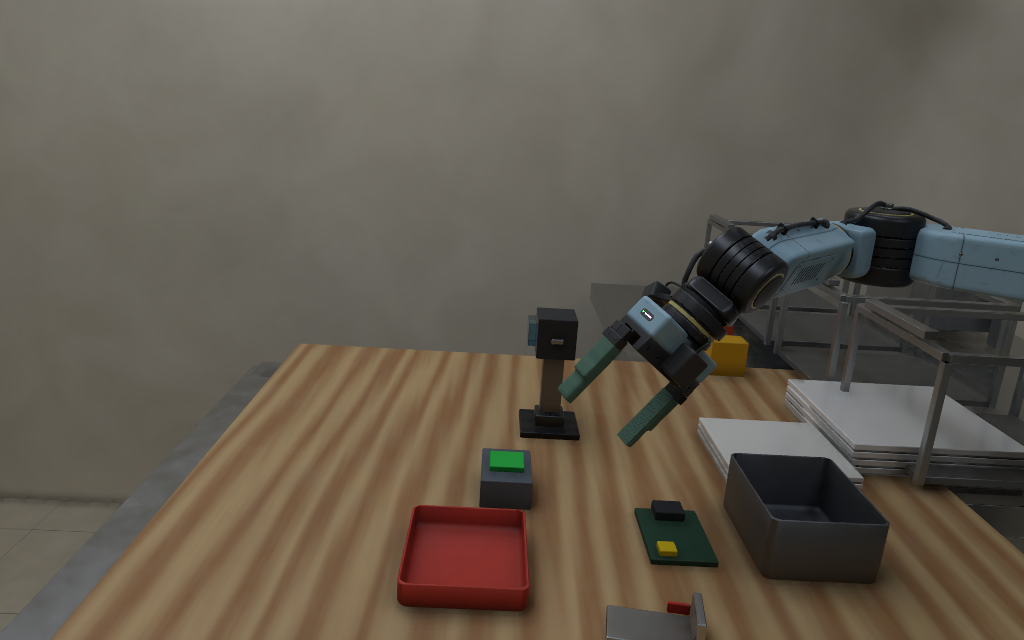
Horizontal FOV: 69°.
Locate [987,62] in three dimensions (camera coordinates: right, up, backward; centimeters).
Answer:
(140.0, 75.8, -220.6)

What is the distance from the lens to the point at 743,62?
7.212 feet

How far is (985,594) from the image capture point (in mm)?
815

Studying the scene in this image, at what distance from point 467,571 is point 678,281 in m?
1.733

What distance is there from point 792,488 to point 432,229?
157.5 cm

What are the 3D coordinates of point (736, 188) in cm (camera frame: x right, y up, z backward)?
(68.9, 40.4, -230.1)

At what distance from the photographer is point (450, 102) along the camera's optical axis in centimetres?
222.0

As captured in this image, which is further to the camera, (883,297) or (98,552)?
(883,297)

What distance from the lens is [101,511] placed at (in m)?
2.521

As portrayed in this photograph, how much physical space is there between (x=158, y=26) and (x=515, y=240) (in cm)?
120.0

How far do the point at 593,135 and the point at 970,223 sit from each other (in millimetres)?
1217

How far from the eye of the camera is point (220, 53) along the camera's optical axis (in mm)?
2174

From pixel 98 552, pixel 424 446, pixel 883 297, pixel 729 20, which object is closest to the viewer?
pixel 98 552

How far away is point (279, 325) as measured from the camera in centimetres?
240.6

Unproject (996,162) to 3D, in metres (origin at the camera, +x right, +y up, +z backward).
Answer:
(1.479, 0.481, -2.288)

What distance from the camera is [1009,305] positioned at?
1286 mm

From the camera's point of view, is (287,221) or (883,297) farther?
(287,221)

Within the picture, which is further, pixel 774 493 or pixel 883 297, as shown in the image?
pixel 883 297

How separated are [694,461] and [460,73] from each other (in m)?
1.507

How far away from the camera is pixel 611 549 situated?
854 mm

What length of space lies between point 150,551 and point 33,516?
2.090 m

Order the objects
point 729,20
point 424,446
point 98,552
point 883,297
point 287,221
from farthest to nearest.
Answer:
point 287,221 → point 729,20 → point 883,297 → point 424,446 → point 98,552

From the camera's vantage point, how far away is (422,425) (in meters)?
1.145
